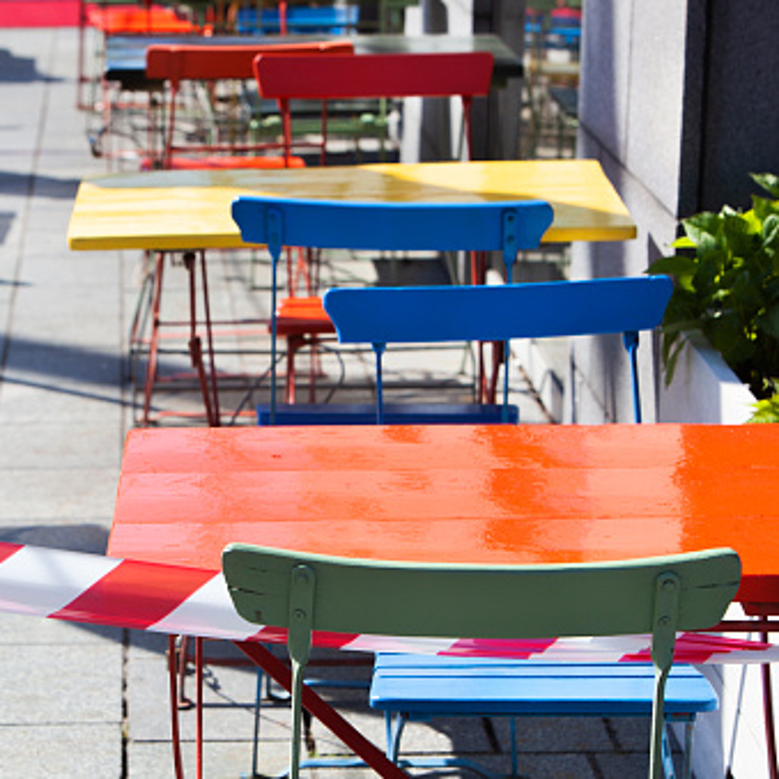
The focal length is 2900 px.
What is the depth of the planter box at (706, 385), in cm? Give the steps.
Endpoints: (659, 400), (755, 400)
True size ~ 22.5 cm
Size in pixels = 755 - 659 = 96 px
Depth = focal length * true size / size in pixels = 2900 * 22.5 / 96 = 679.7 cm
